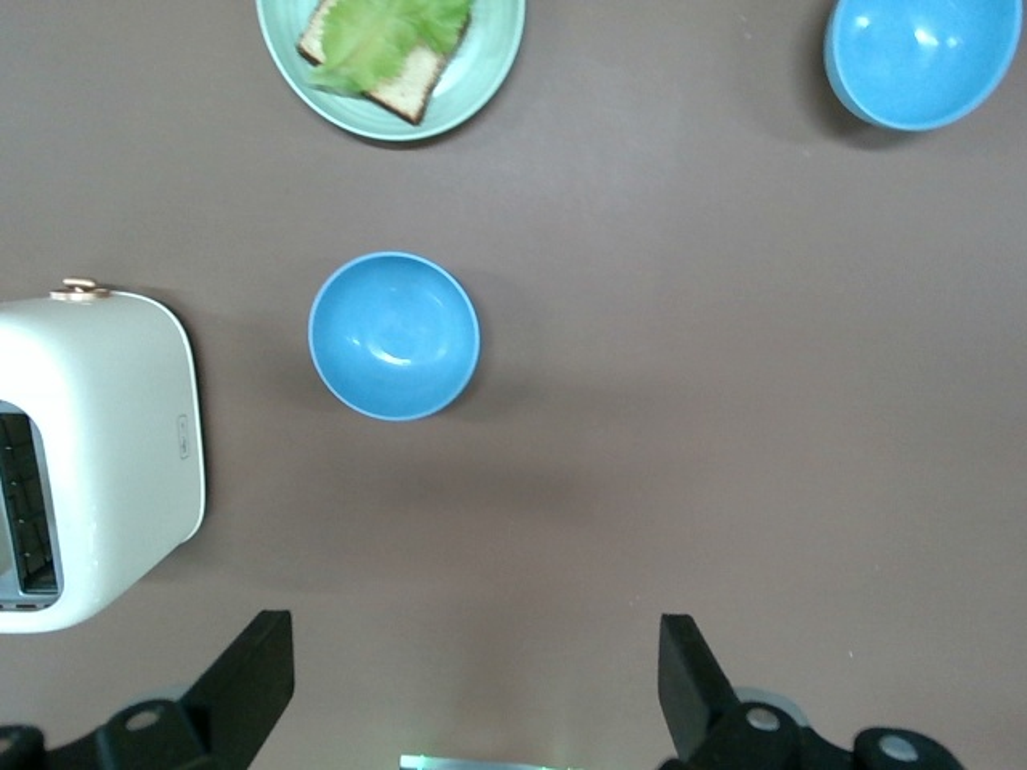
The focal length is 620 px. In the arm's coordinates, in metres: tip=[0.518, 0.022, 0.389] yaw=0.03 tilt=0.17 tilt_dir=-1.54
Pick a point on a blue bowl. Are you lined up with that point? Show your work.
Blue bowl: at (393, 336)
Where the gripper would land: (506, 345)
Error right in the picture ≈ -0.096 m
Error up in the picture ≈ 0.013 m
Picture right, in the arm's axes = (cos(yaw), sin(yaw)) = (cos(0.03), sin(0.03)) = (1.000, 0.030)
Picture up, in the arm's axes = (-sin(yaw), cos(yaw)) = (-0.030, 1.000)
Move = error right * picture right + error up * picture up = -0.096 * (1.000, 0.030) + 0.013 * (-0.030, 1.000) = (-0.096, 0.010) m
Target = tip + move = (0.518, 0.022) + (-0.096, 0.010) = (0.422, 0.032) m
Distance to move = sqrt((-0.096)^2 + 0.010^2) = 0.097 m
Lined up (within 0.02 m)? 0.097 >= 0.02, so no
